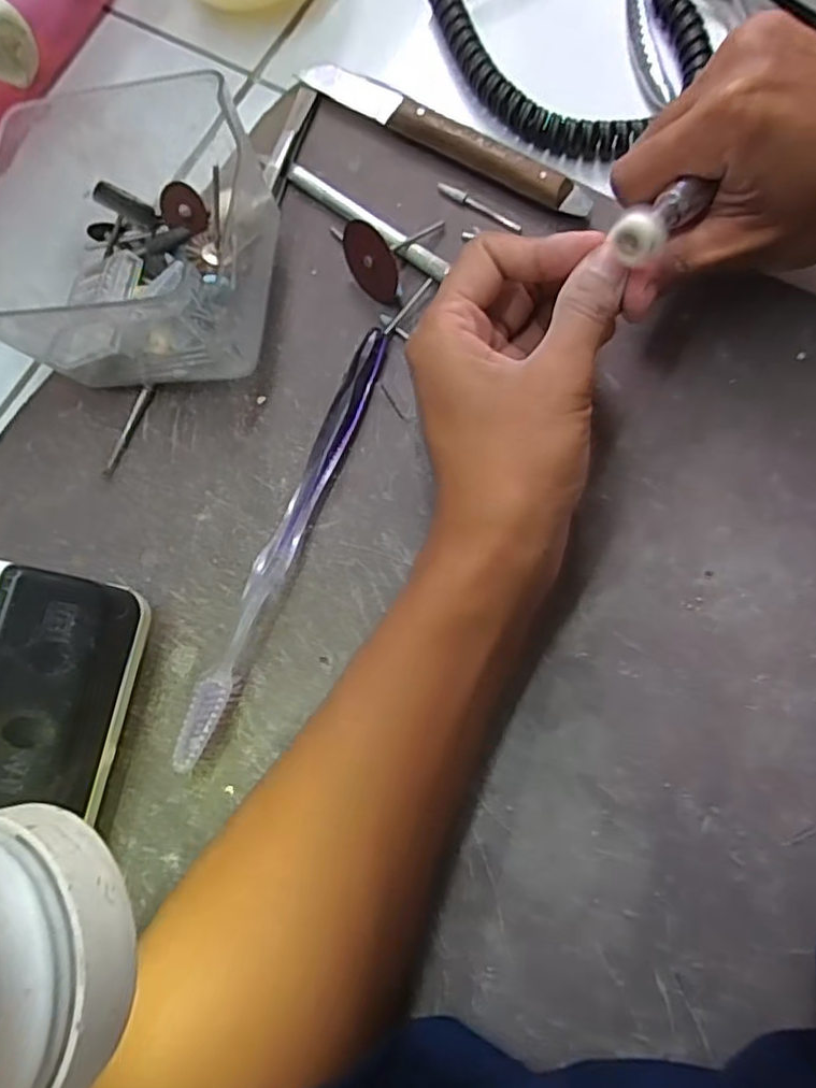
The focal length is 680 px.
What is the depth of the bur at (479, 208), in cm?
31.0
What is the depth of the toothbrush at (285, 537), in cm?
26.9
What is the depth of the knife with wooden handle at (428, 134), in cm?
31.3
